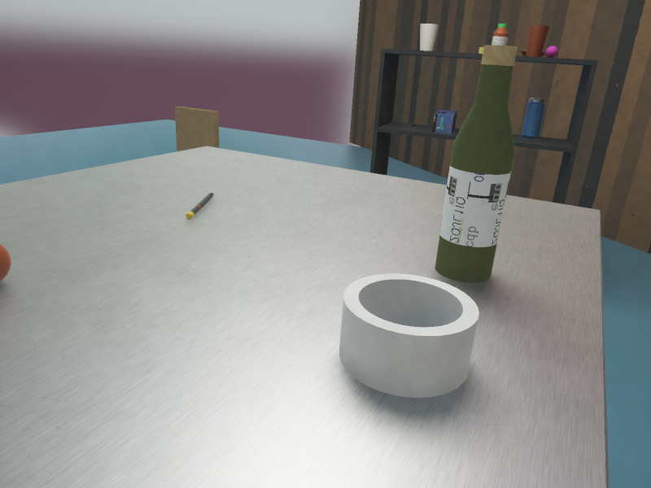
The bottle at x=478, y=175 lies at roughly 484 millimetres from the camera.
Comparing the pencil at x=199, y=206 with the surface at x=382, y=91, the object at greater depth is the surface at x=382, y=91.
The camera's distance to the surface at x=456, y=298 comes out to 377 millimetres.
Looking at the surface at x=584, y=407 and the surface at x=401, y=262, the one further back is the surface at x=401, y=262.
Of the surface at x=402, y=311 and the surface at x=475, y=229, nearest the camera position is the surface at x=402, y=311.
